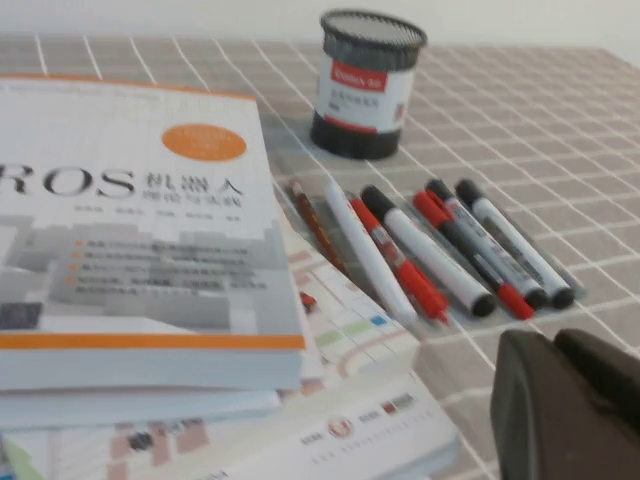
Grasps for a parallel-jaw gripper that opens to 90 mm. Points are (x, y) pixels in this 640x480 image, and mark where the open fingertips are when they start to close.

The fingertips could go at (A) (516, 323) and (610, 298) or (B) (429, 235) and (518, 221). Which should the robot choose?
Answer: B

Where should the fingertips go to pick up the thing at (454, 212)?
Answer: [[445, 250], [532, 234]]

